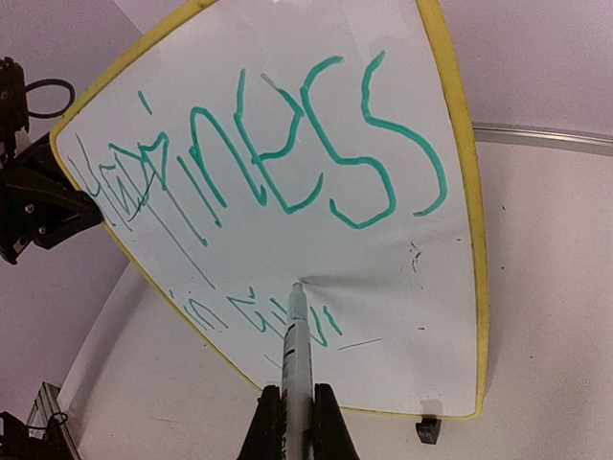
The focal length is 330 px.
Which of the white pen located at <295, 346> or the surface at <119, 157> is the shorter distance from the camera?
The closer one is the white pen located at <295, 346>.
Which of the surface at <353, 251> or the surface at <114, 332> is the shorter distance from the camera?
The closer one is the surface at <353, 251>.
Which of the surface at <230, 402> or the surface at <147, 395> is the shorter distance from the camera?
The closer one is the surface at <230, 402>.
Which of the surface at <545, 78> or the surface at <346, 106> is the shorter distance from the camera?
The closer one is the surface at <346, 106>.
